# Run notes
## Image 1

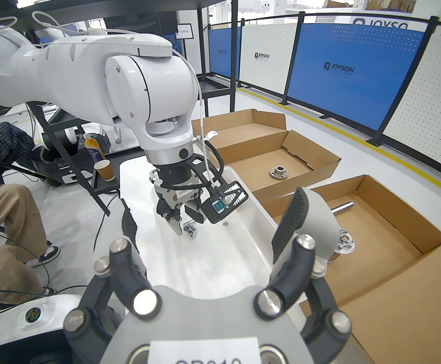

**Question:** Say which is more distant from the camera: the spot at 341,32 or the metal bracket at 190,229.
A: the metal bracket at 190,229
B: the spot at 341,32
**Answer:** B

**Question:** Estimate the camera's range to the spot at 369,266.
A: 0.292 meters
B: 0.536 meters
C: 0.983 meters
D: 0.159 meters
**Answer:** A

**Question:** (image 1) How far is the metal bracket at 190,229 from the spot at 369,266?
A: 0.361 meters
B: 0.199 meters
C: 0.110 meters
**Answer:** A

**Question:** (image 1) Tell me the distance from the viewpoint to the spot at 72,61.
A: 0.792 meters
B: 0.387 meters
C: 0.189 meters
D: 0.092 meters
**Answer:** C

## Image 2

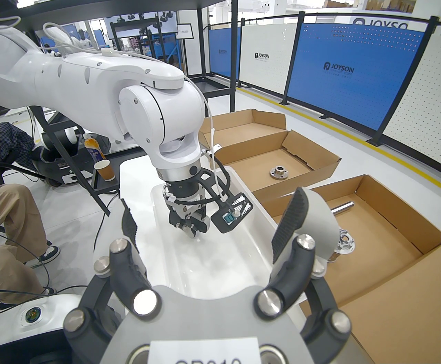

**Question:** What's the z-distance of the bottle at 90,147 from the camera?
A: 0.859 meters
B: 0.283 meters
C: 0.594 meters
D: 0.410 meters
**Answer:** A

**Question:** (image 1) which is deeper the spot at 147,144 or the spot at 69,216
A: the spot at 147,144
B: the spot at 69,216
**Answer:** B

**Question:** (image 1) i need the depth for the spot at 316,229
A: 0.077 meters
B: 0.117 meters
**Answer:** A

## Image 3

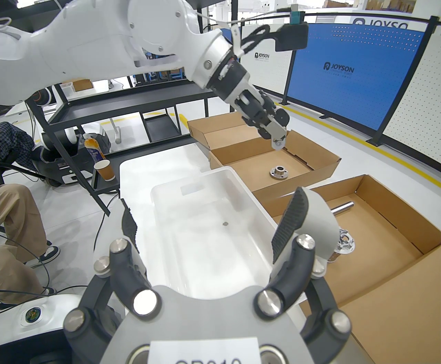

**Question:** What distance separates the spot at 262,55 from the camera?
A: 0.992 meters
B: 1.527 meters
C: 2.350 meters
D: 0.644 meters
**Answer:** C

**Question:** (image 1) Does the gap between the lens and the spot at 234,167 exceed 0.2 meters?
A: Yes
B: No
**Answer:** A

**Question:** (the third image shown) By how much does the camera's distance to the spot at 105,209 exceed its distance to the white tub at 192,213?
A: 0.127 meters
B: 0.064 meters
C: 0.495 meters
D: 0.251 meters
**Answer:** C

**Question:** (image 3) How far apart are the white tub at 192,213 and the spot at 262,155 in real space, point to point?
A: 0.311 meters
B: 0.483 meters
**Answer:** A

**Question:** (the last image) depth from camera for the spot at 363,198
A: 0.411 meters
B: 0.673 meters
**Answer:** A

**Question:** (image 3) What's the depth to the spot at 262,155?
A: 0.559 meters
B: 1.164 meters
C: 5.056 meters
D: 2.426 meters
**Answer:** A

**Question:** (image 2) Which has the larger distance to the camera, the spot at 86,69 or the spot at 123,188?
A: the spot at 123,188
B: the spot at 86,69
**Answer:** A

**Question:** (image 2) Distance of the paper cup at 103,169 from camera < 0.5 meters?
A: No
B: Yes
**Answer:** A

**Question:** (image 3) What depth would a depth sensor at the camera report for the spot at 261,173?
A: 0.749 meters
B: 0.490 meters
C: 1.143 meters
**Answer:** B

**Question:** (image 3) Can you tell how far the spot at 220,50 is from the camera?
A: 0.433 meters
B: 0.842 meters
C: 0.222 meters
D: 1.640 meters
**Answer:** C

